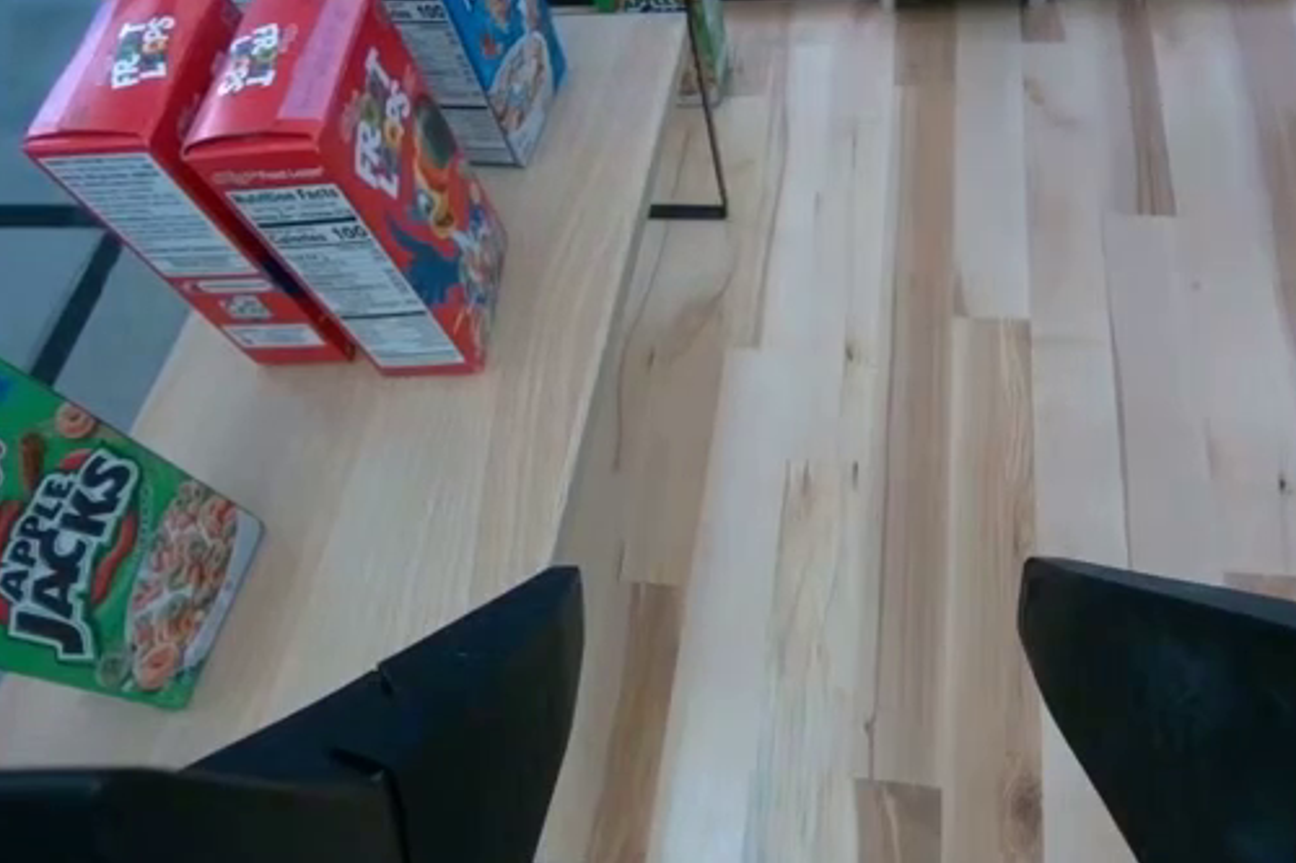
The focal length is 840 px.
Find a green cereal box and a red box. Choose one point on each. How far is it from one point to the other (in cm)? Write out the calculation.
Green cereal box: pixel (66, 550), depth ≈ 23.9 cm
Red box: pixel (325, 149), depth ≈ 23.6 cm
Offset in the image plane ≈ 13.7 cm
Depth offset = 23.9 - 23.6 = 0.3 cm
Straight-line distance = √(offset in the image plane² + depth offset²) = √(13.7² + 0.3²) = 13.7 cm
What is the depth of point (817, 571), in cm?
43.4
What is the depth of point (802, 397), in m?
0.48
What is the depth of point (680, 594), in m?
0.44
